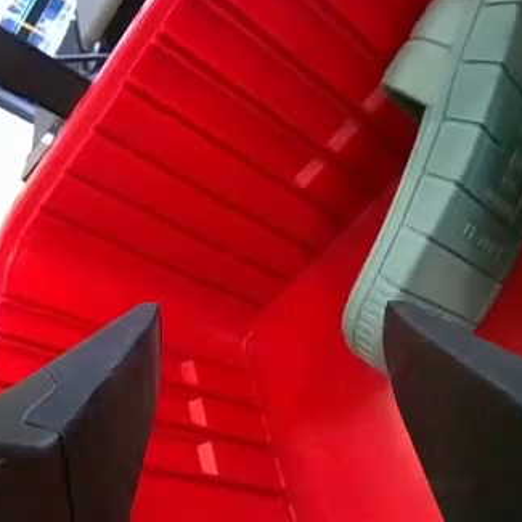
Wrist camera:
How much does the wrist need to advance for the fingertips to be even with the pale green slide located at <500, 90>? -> 13.3 centimetres
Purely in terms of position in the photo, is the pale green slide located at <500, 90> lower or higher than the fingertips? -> Higher
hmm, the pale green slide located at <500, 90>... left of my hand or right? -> Right
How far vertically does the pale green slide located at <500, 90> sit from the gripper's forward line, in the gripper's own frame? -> 3.6 centimetres up
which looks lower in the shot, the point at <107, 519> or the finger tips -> The point at <107, 519>
